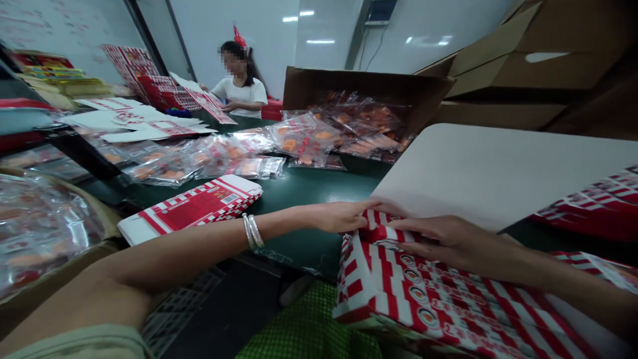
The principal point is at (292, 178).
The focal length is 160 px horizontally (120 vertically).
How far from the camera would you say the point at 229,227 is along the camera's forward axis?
0.180m

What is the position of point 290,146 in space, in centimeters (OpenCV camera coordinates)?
(-1.0, -19.0, 70.0)

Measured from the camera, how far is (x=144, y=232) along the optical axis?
316 mm

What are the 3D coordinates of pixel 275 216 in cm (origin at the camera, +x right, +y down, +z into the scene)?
(-2.1, 6.2, 19.5)

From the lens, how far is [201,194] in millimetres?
414

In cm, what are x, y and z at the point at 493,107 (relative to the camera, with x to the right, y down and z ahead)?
(100.6, -47.1, 78.6)

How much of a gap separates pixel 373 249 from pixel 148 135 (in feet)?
3.446

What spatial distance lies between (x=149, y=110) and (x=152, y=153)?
2.385ft

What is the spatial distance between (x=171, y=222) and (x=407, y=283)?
0.429 metres

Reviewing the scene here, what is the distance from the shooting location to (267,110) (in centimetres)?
194.7

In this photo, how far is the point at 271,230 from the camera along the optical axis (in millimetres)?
192

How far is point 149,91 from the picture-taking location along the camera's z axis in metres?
1.221

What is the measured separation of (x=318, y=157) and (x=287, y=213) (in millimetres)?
539

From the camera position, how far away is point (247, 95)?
1329 mm

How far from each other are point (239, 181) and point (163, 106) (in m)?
1.487

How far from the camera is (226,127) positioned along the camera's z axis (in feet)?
4.923

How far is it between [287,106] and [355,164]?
0.533 metres

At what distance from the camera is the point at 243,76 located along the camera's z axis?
4.164 ft
